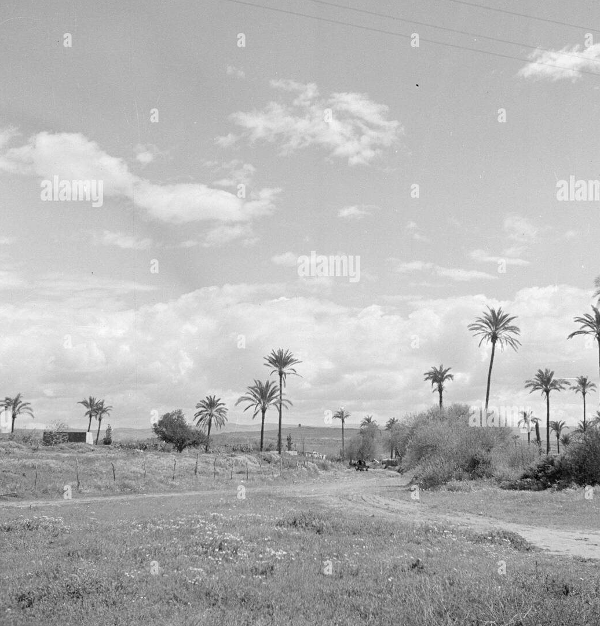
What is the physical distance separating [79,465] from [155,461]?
29.8ft

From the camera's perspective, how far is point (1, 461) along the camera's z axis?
41.1 metres

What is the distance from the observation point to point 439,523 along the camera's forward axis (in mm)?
20621

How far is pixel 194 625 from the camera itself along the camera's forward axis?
8010mm

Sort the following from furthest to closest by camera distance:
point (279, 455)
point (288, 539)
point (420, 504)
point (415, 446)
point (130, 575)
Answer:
point (279, 455)
point (415, 446)
point (420, 504)
point (288, 539)
point (130, 575)

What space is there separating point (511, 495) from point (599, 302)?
15.6 metres

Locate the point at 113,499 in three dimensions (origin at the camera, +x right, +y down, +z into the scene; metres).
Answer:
(-8.93, 8.96, 31.14)

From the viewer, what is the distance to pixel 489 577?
1067 cm

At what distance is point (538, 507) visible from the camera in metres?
26.9

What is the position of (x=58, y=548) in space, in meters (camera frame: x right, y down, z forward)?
(-4.86, 4.74, 13.11)

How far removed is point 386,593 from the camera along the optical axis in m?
9.91

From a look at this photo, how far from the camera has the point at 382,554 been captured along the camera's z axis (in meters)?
13.6

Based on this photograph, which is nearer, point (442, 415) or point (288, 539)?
point (288, 539)

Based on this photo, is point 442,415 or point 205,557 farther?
point 442,415

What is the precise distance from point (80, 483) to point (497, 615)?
32105 mm

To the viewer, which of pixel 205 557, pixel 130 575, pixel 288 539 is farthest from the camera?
pixel 288 539

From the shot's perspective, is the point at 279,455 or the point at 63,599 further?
the point at 279,455

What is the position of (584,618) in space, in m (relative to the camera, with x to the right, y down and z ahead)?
(3.73, 3.99, 8.21)

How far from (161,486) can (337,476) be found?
2991cm

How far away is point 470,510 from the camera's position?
87.6 ft

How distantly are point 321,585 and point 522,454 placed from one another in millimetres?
39456

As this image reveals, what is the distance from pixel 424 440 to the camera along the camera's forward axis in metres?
51.1

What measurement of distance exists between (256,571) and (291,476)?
4794cm
